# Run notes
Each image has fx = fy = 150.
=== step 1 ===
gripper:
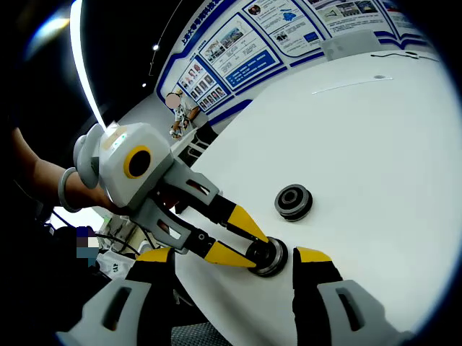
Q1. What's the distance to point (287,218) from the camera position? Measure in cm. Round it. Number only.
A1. 16

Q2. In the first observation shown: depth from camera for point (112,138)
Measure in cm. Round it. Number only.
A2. 9

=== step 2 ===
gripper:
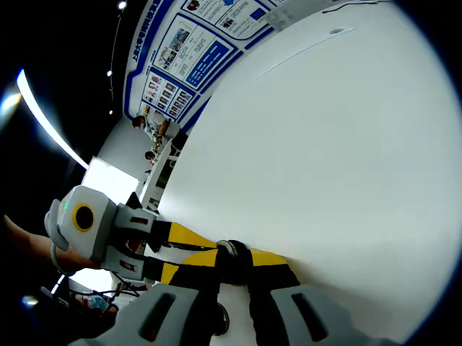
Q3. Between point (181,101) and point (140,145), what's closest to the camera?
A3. point (181,101)

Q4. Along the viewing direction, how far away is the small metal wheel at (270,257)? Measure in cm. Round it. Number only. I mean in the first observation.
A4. 13

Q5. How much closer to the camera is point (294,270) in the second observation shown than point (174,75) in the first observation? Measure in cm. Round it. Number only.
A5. 262

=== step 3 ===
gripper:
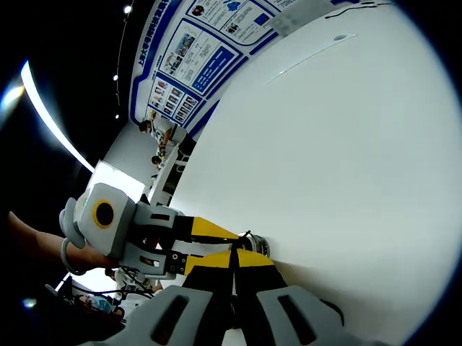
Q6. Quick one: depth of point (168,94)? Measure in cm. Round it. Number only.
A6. 248

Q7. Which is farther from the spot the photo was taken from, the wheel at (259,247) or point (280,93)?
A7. point (280,93)

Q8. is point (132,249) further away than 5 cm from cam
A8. yes

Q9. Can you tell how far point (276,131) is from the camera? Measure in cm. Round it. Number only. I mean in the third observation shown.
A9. 22

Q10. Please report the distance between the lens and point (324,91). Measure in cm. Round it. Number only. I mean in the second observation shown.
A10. 14

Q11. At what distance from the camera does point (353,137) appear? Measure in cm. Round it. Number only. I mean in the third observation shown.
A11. 11

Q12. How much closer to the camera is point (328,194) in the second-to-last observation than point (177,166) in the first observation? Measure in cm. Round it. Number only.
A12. 6

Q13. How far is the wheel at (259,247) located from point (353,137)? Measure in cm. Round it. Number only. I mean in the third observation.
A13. 14

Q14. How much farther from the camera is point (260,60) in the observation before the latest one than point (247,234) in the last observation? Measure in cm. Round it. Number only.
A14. 29

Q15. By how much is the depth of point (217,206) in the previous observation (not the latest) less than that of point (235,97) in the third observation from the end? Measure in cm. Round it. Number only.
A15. 234

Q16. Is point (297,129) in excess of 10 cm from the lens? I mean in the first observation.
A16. yes

